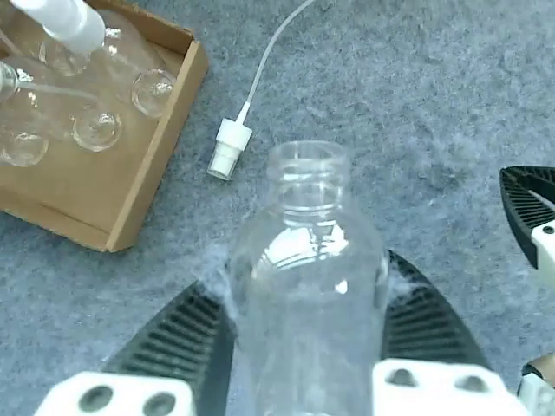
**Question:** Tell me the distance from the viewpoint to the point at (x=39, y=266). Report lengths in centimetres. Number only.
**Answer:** 29.9

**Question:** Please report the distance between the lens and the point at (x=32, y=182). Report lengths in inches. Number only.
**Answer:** 11.7

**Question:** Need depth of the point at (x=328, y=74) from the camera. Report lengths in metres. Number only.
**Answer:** 0.294

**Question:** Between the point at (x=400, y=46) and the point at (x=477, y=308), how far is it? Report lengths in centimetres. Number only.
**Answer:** 20.2

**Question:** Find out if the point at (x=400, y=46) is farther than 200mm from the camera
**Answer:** Yep

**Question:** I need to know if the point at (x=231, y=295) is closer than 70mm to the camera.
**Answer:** Nope

